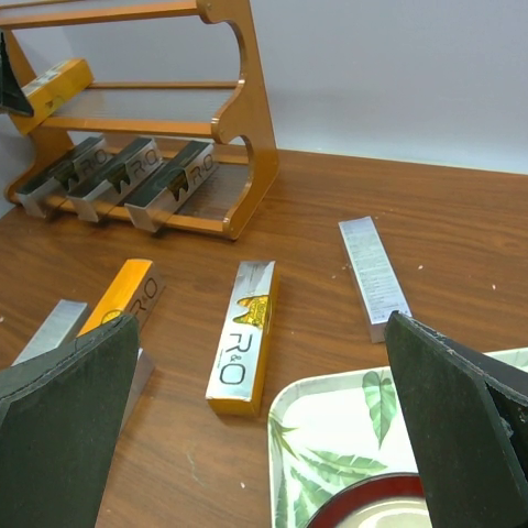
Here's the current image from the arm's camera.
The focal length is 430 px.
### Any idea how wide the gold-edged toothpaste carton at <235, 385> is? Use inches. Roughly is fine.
2 inches

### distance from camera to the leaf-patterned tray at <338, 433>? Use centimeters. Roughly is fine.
41 centimeters

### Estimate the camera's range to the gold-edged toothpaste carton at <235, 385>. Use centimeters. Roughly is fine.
43 centimeters

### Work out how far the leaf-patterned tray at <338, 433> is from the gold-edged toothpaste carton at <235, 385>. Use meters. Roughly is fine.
0.11 meters

